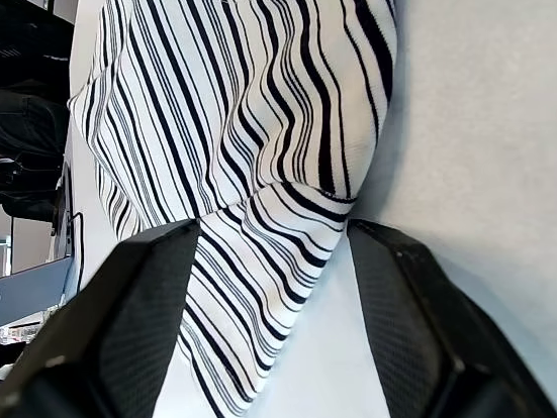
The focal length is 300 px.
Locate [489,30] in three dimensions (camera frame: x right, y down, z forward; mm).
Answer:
(52, -44, 75)

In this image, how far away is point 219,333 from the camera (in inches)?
5.93

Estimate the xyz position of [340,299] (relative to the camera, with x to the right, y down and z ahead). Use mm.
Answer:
(21, 31, 105)

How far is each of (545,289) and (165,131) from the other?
0.198 meters

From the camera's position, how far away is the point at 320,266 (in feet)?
0.327

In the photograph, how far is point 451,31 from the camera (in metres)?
0.081

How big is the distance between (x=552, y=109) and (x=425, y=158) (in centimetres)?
2.8

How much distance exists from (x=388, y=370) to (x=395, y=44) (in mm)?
87

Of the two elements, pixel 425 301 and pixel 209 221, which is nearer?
pixel 425 301

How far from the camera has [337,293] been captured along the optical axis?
0.340ft

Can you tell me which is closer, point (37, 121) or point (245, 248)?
point (245, 248)

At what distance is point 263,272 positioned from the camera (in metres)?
0.121

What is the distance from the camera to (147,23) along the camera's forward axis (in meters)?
0.203

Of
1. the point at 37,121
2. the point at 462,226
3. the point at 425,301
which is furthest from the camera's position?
the point at 37,121

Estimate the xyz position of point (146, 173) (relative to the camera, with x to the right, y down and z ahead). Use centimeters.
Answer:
(-9.4, -2.5, 22.0)

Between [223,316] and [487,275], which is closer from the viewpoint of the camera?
[487,275]

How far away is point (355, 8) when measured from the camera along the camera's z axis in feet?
0.304

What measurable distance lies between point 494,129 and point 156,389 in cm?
10.4

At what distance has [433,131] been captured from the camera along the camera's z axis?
0.085m

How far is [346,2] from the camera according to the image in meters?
0.094

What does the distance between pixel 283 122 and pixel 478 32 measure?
6.1cm

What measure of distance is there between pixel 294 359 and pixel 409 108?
0.103 metres

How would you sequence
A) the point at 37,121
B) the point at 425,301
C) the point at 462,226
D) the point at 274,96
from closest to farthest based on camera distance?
the point at 425,301 < the point at 462,226 < the point at 274,96 < the point at 37,121
